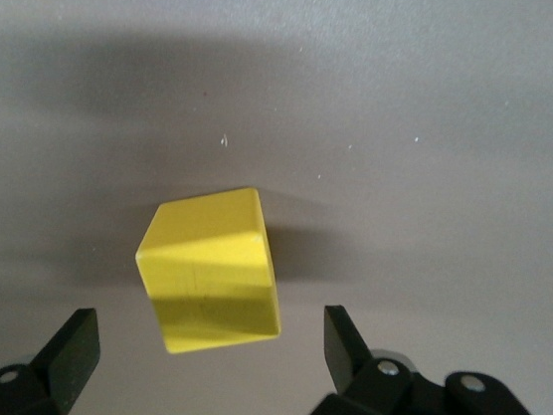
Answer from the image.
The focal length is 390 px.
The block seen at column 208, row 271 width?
4.9 centimetres
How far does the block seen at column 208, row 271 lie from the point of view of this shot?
14.3 centimetres
